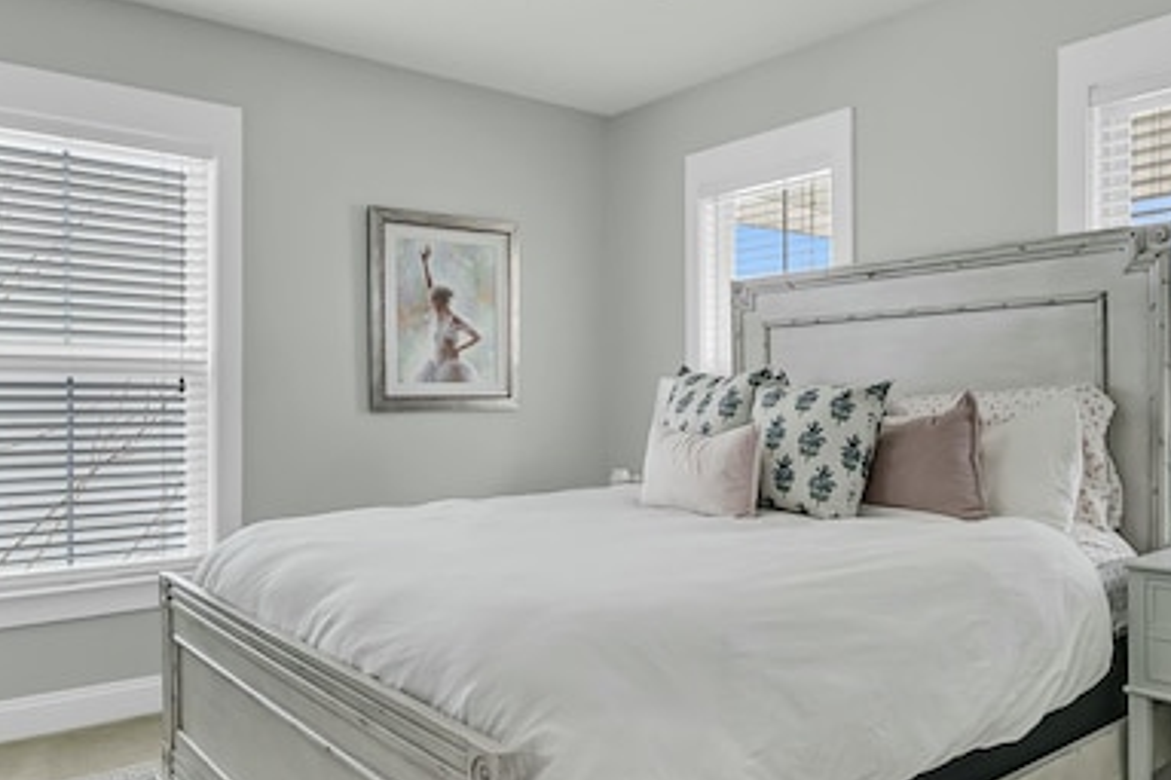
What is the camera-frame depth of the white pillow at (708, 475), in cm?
298.0
